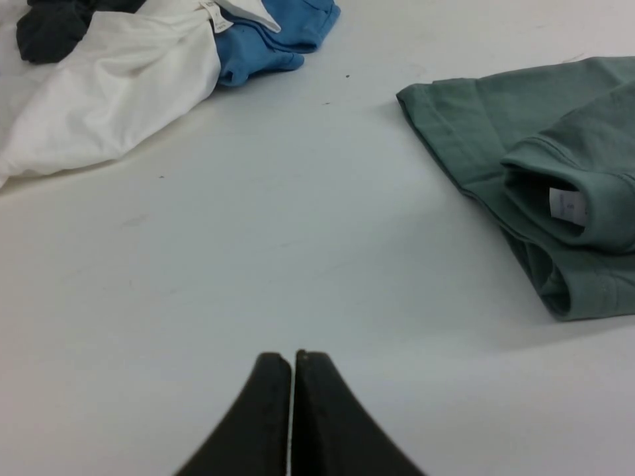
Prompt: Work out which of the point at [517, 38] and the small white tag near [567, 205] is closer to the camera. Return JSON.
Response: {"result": "small white tag near [567, 205]"}

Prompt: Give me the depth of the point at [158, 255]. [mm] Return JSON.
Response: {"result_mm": 338}

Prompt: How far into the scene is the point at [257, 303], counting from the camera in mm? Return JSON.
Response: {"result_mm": 303}

